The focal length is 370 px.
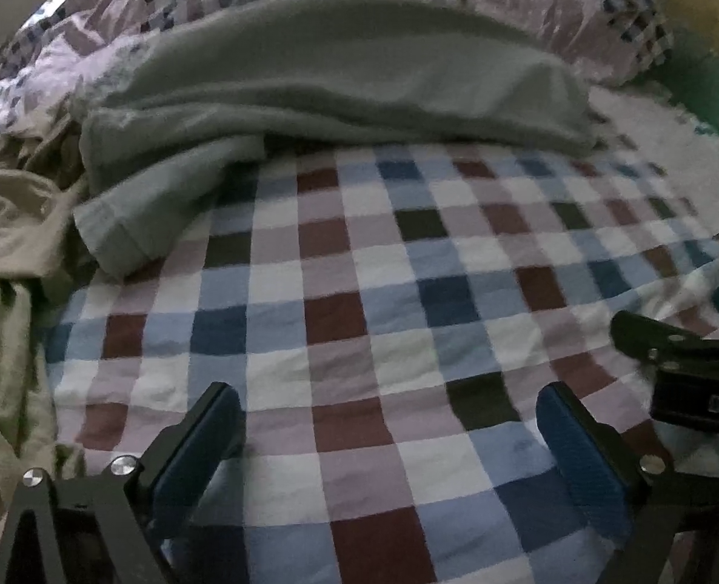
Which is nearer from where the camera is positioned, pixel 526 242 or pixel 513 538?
pixel 513 538

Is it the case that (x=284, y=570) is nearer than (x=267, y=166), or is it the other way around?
(x=284, y=570)

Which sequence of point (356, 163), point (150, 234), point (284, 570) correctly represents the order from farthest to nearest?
point (356, 163), point (150, 234), point (284, 570)

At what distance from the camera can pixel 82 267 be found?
7.19 inches

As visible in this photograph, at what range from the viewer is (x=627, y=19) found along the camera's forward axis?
0.362m

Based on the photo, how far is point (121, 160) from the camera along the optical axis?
7.45 inches

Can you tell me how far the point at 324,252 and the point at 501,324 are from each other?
3.52 inches

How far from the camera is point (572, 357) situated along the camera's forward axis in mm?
142

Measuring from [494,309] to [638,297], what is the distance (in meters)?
0.090

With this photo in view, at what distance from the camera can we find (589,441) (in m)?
0.074

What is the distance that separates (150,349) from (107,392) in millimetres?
29

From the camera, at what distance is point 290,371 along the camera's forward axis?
14.1cm

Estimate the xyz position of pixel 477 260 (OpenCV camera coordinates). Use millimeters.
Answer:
(57, -15, 176)

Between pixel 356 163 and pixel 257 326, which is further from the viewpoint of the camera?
pixel 356 163

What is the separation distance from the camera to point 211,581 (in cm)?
7.6

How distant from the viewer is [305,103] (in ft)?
0.722

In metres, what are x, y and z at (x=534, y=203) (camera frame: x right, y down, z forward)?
(0.107, -0.054, 0.207)

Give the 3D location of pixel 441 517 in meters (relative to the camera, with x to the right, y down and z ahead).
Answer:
(0.022, 0.063, 0.090)

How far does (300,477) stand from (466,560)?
5.4cm

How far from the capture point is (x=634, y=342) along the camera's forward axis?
0.131 metres

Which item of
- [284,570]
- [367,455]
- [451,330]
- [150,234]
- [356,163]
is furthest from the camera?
[356,163]

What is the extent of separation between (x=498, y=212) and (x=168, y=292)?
182mm

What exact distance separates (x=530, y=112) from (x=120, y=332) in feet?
1.006
